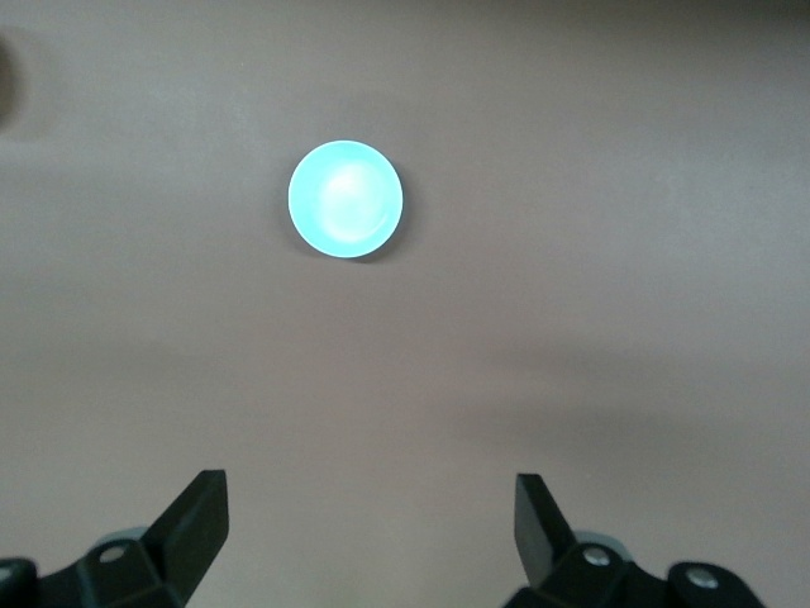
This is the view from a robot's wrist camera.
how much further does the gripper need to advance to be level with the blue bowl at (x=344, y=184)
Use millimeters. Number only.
398
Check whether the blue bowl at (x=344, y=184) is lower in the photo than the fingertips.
no
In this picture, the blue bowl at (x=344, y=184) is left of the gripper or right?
left
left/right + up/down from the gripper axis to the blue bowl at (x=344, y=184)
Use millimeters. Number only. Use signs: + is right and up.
-55, 149
